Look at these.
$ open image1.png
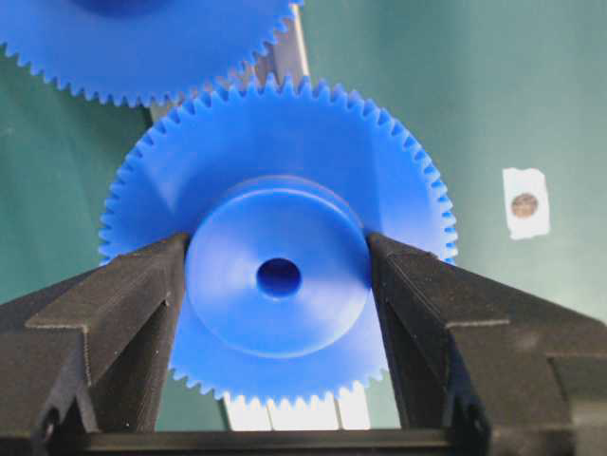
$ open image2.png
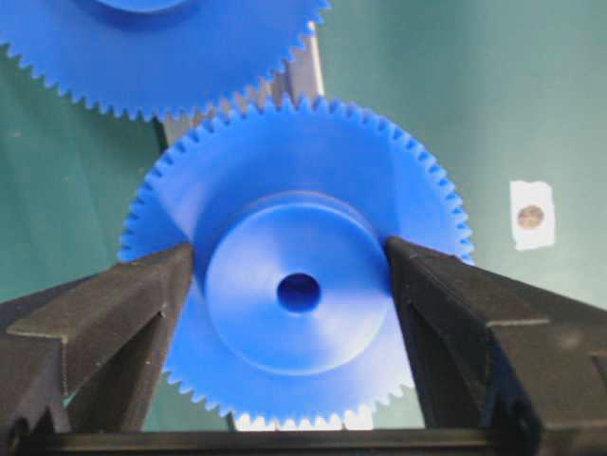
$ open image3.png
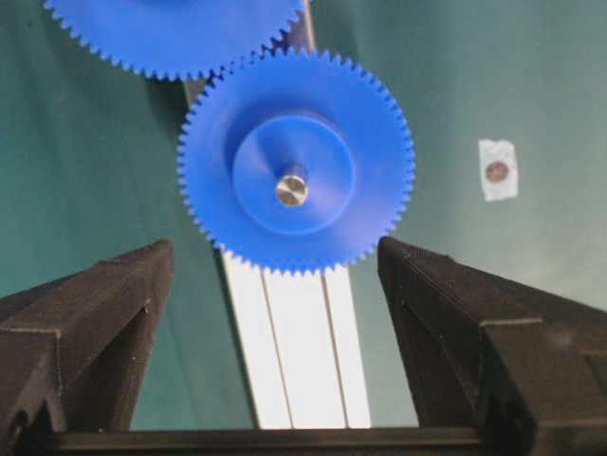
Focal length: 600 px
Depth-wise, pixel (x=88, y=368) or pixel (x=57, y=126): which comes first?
Pixel (x=88, y=368)

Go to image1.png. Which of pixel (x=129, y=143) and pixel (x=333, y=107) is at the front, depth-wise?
Pixel (x=333, y=107)

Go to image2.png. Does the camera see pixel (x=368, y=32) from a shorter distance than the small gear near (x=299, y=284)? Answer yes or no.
No

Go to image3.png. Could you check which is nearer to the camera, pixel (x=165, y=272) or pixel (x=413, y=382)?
Pixel (x=413, y=382)

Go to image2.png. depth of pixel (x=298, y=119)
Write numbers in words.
Fourteen centimetres

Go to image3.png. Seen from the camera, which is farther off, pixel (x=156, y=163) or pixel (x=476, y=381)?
Pixel (x=156, y=163)

